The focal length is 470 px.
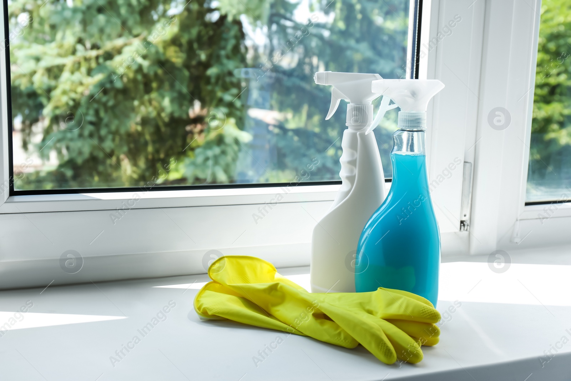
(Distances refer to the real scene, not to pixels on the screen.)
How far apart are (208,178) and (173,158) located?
0.21ft

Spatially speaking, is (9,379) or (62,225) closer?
(9,379)

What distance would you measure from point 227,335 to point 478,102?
60 cm

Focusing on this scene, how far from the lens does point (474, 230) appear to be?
34.3 inches

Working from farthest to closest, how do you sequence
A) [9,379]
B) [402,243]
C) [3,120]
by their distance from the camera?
[3,120]
[402,243]
[9,379]

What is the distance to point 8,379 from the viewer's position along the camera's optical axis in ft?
1.51

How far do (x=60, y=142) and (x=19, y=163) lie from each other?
0.06m

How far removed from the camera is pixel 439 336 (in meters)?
0.56

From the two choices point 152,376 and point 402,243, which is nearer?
point 152,376

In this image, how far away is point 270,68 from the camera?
2.55 ft

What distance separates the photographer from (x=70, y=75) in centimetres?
70

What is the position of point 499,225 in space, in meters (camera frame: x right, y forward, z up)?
(0.41, 0.90, -0.07)

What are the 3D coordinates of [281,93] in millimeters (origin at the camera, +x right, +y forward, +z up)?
(-7, 792, 163)

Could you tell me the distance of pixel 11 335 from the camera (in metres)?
0.55

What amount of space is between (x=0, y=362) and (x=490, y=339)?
542 mm

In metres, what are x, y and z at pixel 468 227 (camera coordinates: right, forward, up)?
(0.34, 0.87, -0.07)

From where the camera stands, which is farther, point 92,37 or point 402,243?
point 92,37

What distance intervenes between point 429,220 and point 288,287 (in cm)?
19

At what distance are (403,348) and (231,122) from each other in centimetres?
45

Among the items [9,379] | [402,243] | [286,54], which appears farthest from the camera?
[286,54]

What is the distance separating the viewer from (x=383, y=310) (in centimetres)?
53

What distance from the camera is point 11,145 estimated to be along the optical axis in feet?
2.26

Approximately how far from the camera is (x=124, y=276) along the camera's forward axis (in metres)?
0.73
